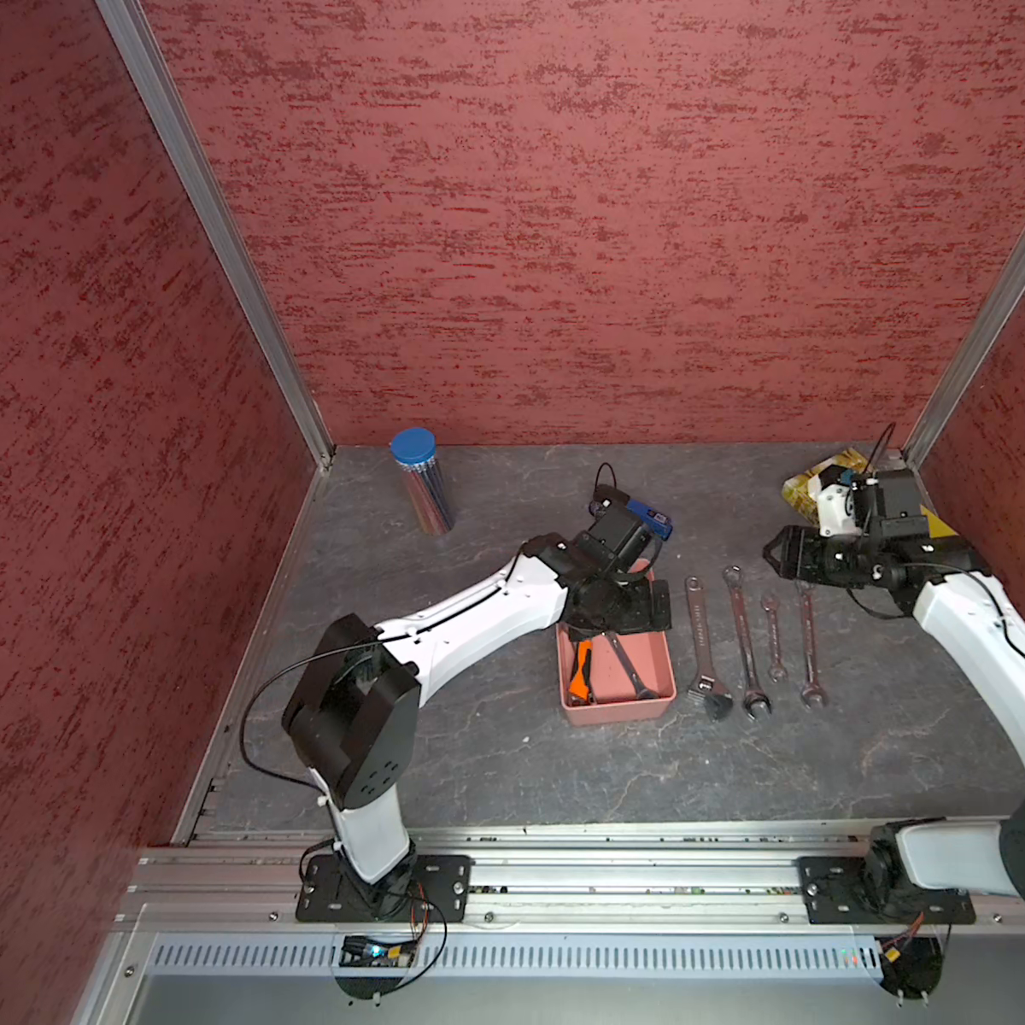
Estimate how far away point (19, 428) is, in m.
0.61
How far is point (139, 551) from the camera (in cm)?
76.9
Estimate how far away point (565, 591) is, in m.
0.60
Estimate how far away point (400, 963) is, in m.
0.72
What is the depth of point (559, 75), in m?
0.77
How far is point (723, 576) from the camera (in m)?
1.05
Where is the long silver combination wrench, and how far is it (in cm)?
(718, 701), 91.3 cm
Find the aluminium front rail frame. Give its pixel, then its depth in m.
(657, 928), 0.735 m
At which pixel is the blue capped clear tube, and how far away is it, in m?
(413, 449), 0.954 m
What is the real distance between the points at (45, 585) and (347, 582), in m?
0.43
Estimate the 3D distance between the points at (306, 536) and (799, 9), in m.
1.08
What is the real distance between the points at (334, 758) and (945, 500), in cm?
115.2
